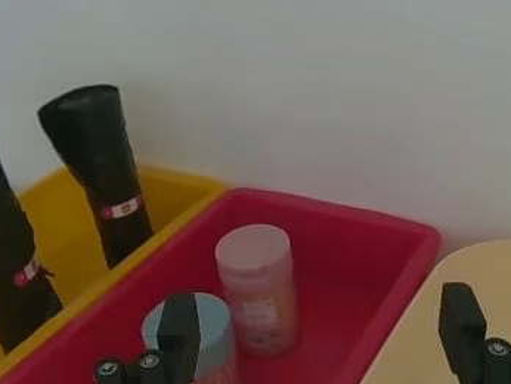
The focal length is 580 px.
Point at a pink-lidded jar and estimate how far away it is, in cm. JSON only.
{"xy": [256, 265], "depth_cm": 36.3}
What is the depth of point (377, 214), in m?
0.422
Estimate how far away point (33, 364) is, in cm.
32.5
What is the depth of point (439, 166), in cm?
38.8
